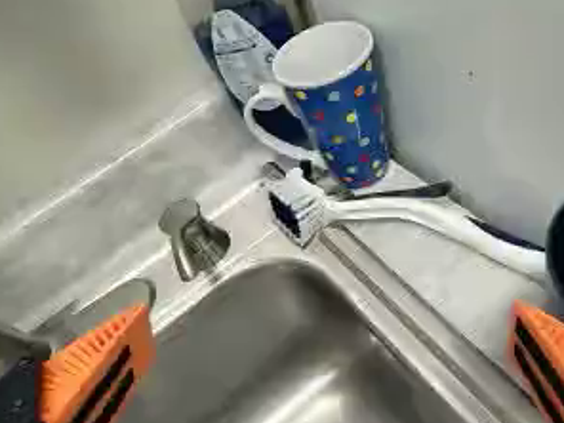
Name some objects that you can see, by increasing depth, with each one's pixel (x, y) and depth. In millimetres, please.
1. blue polka dot mug: [326, 73]; 370 mm
2. white dish brush: [302, 208]; 412 mm
3. metal faucet: [199, 244]; 451 mm

